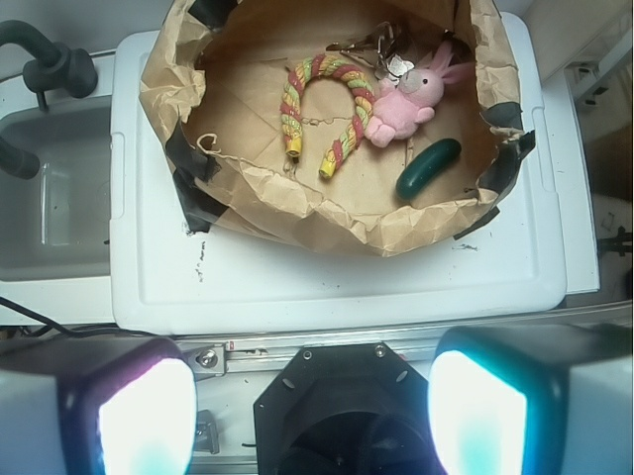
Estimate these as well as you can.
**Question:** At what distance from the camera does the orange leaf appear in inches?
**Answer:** I can't find the orange leaf in this picture.

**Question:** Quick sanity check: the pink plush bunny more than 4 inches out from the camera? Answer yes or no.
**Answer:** yes

